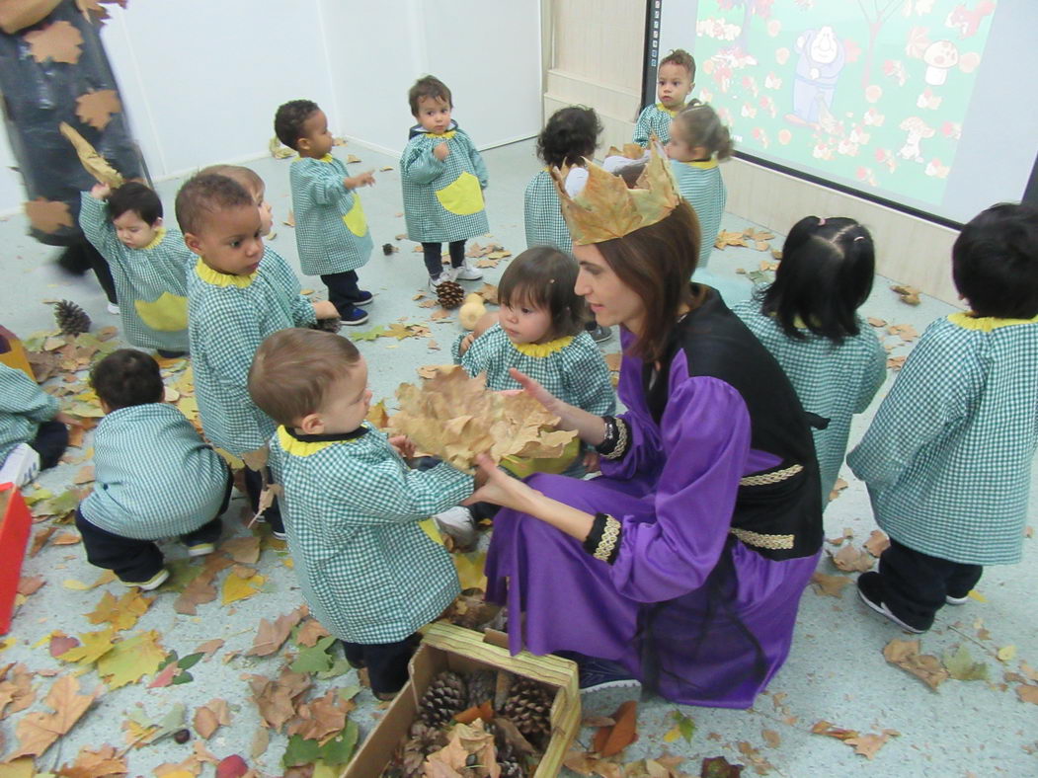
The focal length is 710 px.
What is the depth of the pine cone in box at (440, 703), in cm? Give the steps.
Edges: (443, 671), (443, 726)
Actual span ≈ 15.2 cm
Apparent span = 726 − 671 = 55 px
Distance from the camera = focal length × actual span / apparent span = 710 × 15.2 / 55 = 196.2 cm
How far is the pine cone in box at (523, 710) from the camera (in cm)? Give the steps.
Edges: (526, 678), (526, 736)
Actual span ≈ 15.8 cm
Apparent span = 736 − 678 = 58 px
Distance from the camera = focal length × actual span / apparent span = 710 × 15.8 / 58 = 193.4 cm
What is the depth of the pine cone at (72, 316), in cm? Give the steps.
Edges: (55, 319), (90, 319)
Actual span ≈ 20.9 cm
Apparent span = 90 − 55 = 35 px
Distance from the camera = focal length × actual span / apparent span = 710 × 20.9 / 35 = 424.0 cm
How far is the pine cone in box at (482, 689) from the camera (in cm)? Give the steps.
Edges: (480, 669), (480, 705)
Actual span ≈ 10.1 cm
Apparent span = 705 − 669 = 36 px
Distance from the camera = focal length × actual span / apparent span = 710 × 10.1 / 36 = 199.2 cm
